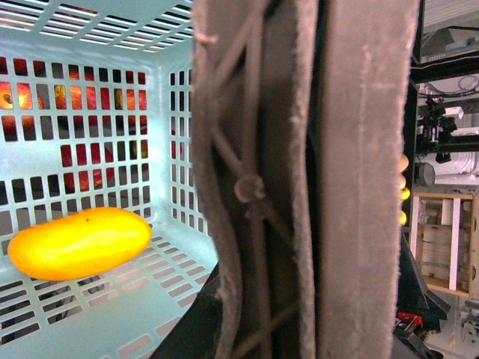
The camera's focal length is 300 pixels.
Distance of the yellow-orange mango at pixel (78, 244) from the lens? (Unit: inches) 9.9
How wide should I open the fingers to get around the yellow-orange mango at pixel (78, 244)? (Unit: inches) 2.3
